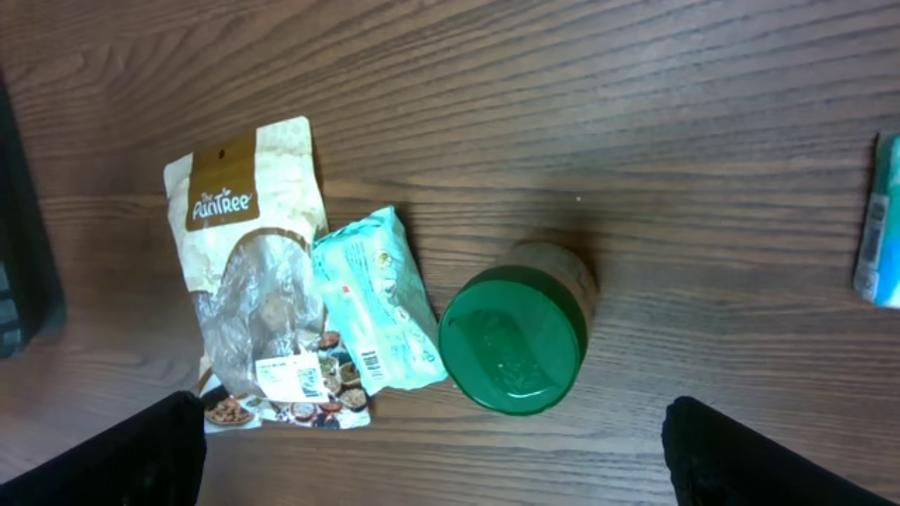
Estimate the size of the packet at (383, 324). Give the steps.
Actual size ≈ 12.1 cm
Edges: (349, 225), (406, 388)
Apparent size = √((406 - 349)² + (388 - 225)²) = 173 px
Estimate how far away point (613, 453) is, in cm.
28.2
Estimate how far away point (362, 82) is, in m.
0.29
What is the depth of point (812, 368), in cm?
23.0
